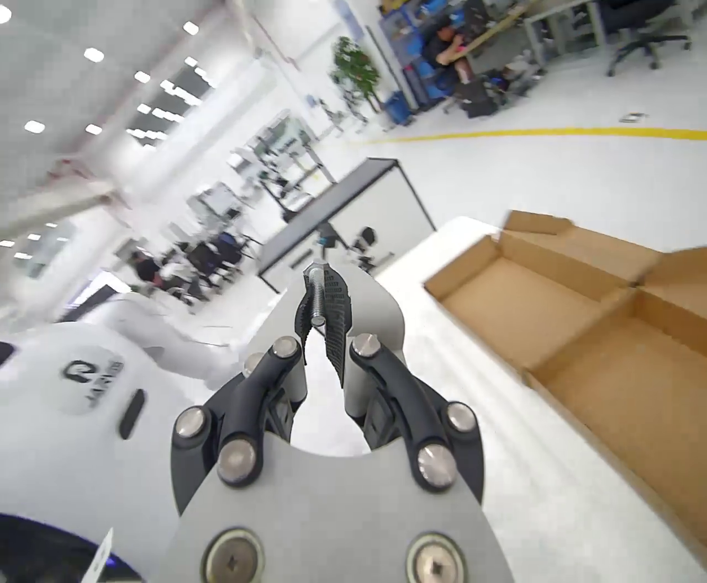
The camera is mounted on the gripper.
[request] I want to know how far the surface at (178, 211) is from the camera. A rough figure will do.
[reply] Approx. 19 ft.
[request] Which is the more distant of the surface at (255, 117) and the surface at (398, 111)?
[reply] The surface at (255, 117).
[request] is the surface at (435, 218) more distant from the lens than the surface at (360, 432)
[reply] Yes.
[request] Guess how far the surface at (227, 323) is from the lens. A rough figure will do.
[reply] Approx. 11 ft.
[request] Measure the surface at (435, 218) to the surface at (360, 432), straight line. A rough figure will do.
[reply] Approx. 7 ft.
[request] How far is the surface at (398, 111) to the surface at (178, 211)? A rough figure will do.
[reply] Approx. 16 ft.
